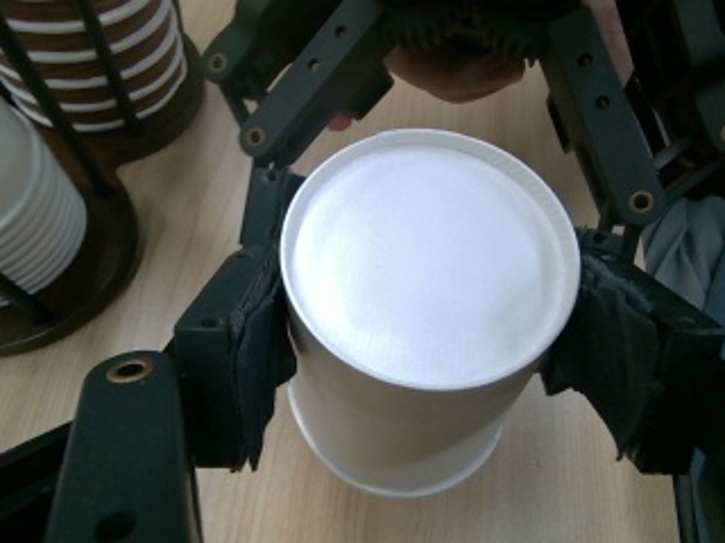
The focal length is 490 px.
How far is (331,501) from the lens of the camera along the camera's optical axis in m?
0.199

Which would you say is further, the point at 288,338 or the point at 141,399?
the point at 288,338

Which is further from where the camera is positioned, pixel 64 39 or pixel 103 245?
pixel 103 245

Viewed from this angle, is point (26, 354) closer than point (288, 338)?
No

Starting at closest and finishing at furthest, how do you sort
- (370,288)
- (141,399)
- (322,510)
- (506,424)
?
1. (141,399)
2. (370,288)
3. (322,510)
4. (506,424)

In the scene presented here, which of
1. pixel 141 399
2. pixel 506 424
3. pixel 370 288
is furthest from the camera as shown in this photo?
pixel 506 424

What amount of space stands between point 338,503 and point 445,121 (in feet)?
0.706

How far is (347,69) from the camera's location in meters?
0.126

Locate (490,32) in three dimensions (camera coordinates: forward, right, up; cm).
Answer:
(12.0, 3.2, 5.9)

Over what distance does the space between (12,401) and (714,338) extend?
238 mm

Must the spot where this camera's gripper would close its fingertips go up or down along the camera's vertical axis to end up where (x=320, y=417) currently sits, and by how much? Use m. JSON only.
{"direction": "down", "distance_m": 0.029}

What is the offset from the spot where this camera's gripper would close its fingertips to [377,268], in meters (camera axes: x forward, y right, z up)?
(-0.026, -0.009, 0.003)

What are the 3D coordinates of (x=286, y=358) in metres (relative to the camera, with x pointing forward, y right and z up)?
(0.094, -0.014, -0.017)

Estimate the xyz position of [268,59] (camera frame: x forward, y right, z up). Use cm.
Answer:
(13.3, -2.5, 5.7)

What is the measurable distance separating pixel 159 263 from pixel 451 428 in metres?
0.186

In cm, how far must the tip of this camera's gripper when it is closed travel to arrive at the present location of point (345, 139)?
18.5

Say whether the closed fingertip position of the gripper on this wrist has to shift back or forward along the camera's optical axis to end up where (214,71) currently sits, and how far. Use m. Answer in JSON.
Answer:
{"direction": "forward", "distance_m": 0.020}

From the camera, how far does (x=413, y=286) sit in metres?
0.084

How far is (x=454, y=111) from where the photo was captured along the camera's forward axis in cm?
29.8

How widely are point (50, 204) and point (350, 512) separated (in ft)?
0.560

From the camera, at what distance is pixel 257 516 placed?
19.4 centimetres

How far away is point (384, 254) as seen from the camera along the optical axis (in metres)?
0.087

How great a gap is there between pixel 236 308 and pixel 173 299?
0.549ft

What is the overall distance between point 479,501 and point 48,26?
0.258 metres

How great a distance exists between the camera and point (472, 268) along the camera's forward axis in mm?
86

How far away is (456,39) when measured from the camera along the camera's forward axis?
0.150m

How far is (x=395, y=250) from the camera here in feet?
0.286
